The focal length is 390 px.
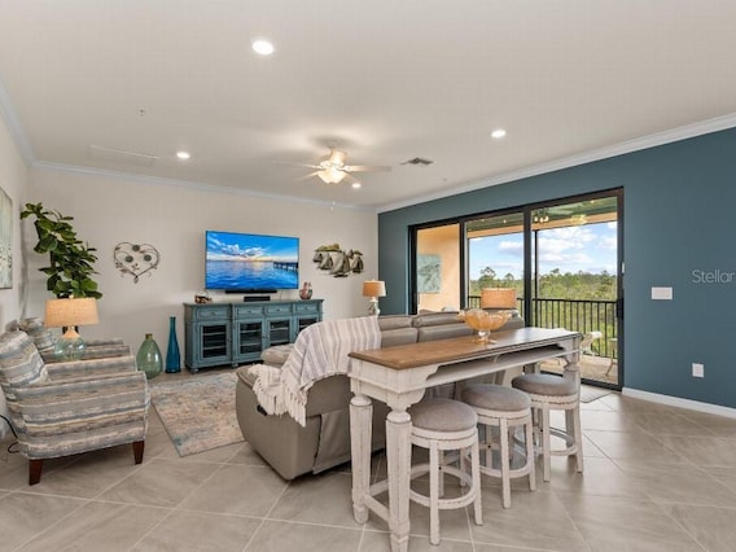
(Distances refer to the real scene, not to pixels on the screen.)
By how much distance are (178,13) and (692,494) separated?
3.92m

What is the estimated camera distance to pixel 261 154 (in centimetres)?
438

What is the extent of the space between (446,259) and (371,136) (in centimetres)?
332

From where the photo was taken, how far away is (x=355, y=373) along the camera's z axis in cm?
202

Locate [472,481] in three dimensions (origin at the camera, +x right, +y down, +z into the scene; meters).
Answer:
(0.54, 1.06, 2.05)

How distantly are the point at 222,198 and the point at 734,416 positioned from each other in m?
6.35

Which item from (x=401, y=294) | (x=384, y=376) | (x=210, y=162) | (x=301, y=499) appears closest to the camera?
(x=384, y=376)

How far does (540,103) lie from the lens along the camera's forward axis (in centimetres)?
323

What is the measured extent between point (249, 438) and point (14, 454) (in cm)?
167

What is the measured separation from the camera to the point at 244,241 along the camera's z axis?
5852 millimetres

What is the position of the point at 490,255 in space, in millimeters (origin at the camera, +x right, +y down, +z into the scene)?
(1810, -299, 5920)

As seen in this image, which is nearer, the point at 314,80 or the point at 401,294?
the point at 314,80

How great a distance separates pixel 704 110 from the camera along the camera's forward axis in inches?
136

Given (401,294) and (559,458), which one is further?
(401,294)

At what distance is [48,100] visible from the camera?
9.90 ft

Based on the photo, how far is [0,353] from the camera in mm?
2150

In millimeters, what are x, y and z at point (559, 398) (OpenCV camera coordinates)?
(1162, 747, 2446)

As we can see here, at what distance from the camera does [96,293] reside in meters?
4.33

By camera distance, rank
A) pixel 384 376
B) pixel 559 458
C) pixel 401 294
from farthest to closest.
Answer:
pixel 401 294
pixel 559 458
pixel 384 376

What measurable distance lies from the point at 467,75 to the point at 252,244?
410 cm

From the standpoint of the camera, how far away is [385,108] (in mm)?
3259

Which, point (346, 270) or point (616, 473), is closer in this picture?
point (616, 473)

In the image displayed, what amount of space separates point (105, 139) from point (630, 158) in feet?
17.8
